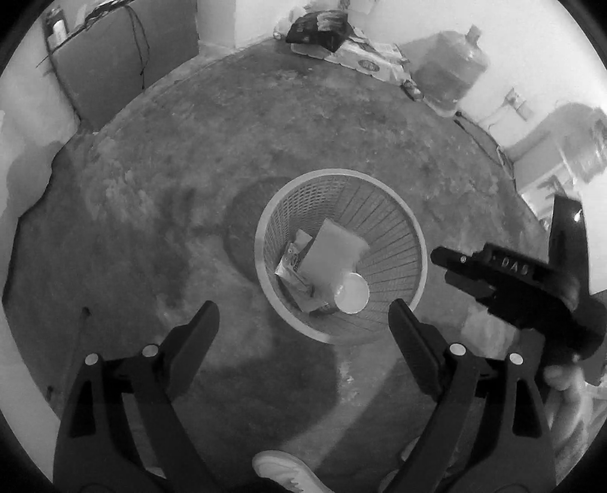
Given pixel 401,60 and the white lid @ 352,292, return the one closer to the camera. That's the white lid @ 352,292.
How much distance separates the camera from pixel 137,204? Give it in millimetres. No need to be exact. 487 mm.
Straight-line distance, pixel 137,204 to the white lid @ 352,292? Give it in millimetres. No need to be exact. Straight line: 556 mm.
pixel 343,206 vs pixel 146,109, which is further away Pixel 146,109 lies farther out.
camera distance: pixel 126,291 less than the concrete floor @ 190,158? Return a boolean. true
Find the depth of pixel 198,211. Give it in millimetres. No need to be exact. I'd estimate 510 mm.
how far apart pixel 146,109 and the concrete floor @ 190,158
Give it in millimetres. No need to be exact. Straight line: 342 mm.
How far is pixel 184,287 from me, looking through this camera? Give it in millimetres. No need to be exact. I'd estimate 456 mm.
